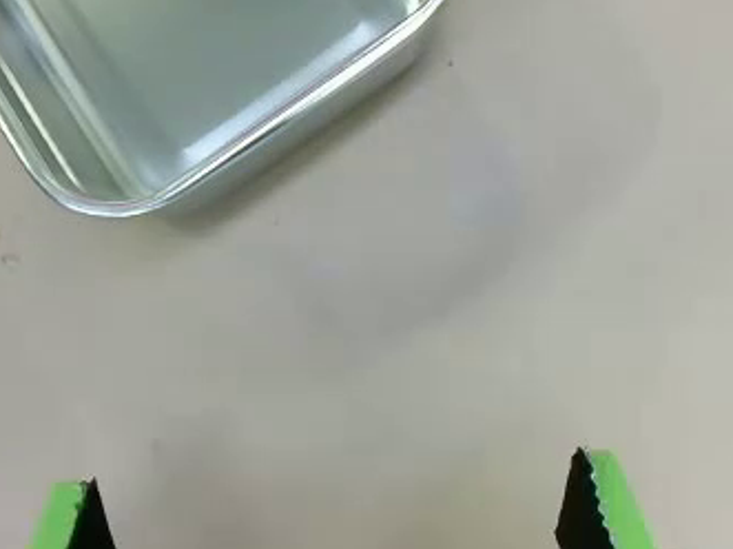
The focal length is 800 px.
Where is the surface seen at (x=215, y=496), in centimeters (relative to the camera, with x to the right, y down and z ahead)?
(-4.5, 6.8, 23.7)

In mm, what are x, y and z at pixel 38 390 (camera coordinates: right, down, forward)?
(-105, 38, 243)

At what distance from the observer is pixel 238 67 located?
0.24m

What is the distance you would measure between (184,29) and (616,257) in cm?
15.3

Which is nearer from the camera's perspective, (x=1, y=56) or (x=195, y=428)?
(x=1, y=56)

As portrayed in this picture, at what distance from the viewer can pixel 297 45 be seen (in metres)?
0.24

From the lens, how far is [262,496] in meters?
0.24

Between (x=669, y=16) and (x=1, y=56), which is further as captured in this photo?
(x=669, y=16)

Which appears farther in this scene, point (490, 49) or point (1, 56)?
point (490, 49)

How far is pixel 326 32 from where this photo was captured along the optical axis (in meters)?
0.24

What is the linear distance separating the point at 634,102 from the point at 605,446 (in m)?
0.10

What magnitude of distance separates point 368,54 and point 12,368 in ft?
0.50

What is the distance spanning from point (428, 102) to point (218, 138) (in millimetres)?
66

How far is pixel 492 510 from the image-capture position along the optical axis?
23.2 centimetres

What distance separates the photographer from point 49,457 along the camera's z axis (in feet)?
0.79

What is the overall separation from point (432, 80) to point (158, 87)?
0.09 meters

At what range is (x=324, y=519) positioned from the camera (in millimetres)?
235

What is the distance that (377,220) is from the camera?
0.24m

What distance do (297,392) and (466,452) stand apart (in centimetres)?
5.3

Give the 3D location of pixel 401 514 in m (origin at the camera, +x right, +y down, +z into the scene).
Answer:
(0.012, 0.072, 0.233)

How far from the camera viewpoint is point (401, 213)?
0.788 feet
